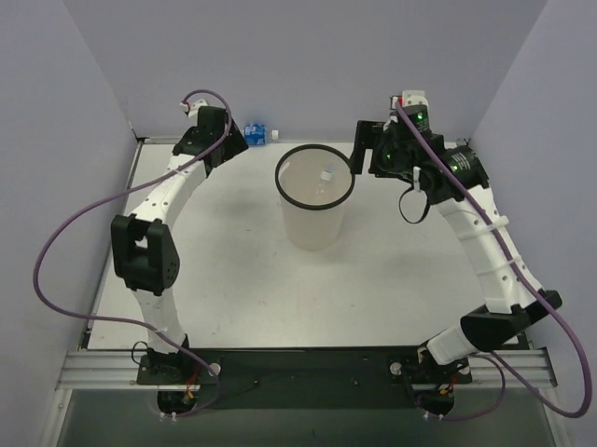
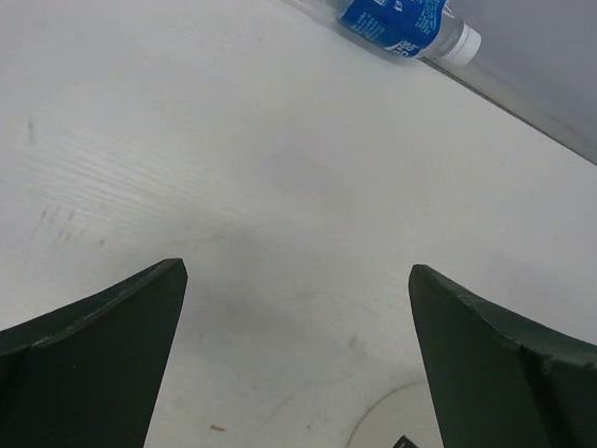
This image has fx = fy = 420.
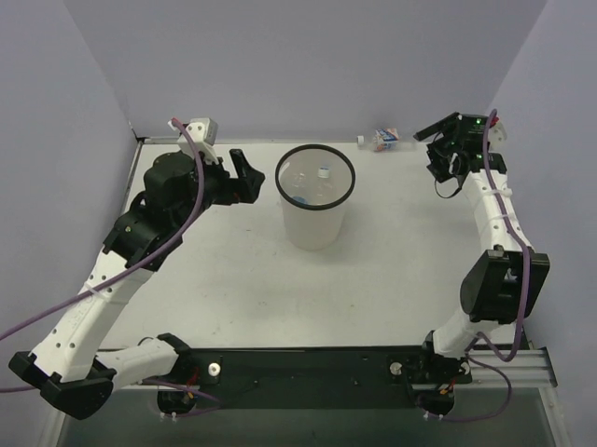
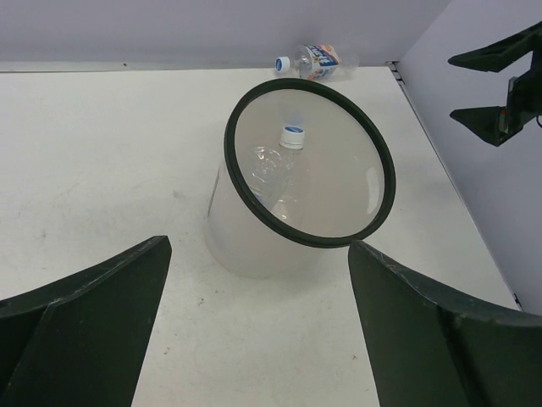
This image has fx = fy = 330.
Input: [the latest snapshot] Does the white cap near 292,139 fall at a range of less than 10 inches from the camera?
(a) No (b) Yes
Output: a
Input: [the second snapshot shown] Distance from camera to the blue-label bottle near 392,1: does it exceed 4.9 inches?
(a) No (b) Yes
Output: b
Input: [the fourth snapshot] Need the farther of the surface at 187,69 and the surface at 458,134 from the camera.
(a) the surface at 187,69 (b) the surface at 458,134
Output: b
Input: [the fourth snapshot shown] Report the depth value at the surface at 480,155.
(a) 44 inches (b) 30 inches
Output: b
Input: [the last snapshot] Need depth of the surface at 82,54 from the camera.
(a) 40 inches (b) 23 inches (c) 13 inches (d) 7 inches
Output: b
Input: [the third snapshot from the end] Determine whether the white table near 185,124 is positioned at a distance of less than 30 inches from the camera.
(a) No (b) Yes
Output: b
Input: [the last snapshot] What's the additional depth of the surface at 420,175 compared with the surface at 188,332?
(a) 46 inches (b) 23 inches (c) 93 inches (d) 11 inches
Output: d
